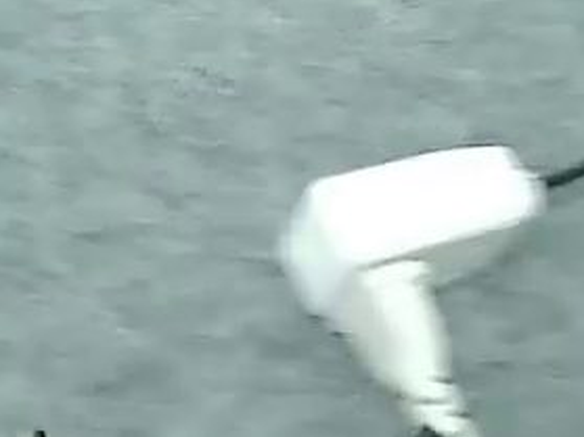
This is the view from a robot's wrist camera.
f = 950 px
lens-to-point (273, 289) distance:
0.215 meters
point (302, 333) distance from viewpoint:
0.210 meters
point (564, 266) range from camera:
0.223 meters
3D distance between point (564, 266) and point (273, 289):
0.064 meters
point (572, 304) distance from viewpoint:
0.218 meters
